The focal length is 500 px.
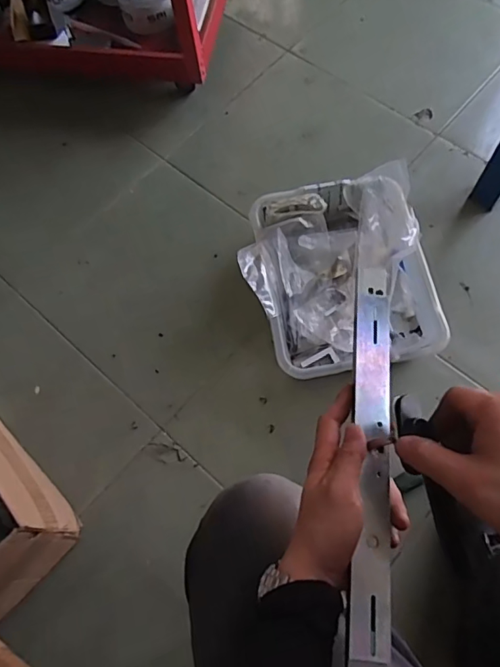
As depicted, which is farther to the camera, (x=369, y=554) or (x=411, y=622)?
(x=411, y=622)

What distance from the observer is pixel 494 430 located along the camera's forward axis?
12.58 inches

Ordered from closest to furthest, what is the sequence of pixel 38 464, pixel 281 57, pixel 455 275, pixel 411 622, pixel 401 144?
pixel 411 622 → pixel 38 464 → pixel 455 275 → pixel 401 144 → pixel 281 57

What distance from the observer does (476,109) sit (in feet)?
3.570

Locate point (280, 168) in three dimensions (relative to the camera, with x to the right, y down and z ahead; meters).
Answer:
(0.065, -0.349, 1.047)

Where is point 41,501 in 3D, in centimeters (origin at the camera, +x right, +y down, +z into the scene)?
(-30.0, 24.1, 71.2)

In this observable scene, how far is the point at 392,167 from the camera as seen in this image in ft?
2.861

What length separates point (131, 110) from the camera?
1.119m

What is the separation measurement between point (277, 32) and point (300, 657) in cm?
127.8

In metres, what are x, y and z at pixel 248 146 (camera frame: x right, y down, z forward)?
(-0.004, -0.406, 1.075)

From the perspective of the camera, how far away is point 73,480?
2.673 ft

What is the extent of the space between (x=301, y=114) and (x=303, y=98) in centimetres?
4.3

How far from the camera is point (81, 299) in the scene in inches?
37.37

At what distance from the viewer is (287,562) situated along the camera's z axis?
1.277ft

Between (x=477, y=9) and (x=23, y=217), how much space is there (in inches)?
45.84

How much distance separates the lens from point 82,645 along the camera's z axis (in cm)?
73.4

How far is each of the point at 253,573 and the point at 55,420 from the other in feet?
1.813

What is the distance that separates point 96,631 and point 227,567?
0.438 metres

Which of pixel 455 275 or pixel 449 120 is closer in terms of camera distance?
pixel 455 275

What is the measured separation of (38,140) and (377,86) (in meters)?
0.778

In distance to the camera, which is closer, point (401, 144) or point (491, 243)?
point (491, 243)

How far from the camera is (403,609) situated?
718 millimetres

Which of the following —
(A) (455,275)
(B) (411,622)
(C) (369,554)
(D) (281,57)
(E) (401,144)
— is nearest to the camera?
(C) (369,554)
